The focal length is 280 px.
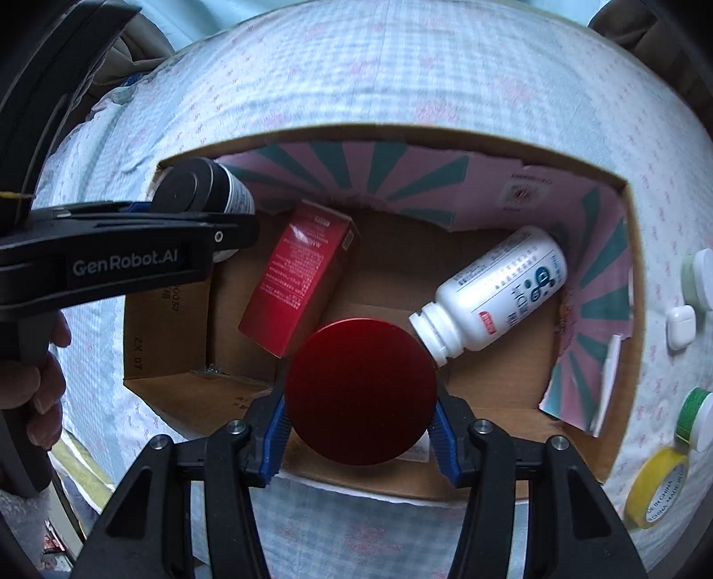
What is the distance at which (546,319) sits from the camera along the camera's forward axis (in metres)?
0.171

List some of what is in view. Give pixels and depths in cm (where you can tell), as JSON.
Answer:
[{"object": "white bottle", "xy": [494, 289], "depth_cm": 14.1}, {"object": "tape roll", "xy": [657, 487]}, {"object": "red carton", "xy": [294, 280], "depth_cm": 17.5}, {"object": "cardboard box", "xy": [621, 249]}]

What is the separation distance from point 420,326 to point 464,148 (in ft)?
0.335

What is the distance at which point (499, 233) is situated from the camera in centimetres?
18.0

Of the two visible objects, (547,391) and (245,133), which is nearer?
(547,391)

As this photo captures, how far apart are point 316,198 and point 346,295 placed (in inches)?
3.02

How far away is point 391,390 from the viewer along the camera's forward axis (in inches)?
3.34

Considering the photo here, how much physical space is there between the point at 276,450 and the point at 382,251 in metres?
0.159

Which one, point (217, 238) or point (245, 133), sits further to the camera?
point (245, 133)

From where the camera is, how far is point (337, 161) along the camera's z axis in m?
0.142

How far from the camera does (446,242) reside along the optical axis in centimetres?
19.2

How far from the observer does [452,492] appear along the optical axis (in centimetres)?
9.5

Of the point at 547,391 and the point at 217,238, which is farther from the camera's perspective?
the point at 547,391

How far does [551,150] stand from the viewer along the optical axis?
0.297 ft

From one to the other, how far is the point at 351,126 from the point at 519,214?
11.8cm

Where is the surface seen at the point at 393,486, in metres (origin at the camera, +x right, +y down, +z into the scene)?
(0.016, 0.081, 0.101)

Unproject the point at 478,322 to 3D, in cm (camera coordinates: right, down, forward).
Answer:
(6.8, 1.0, 14.3)

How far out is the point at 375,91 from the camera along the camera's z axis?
8.51 inches
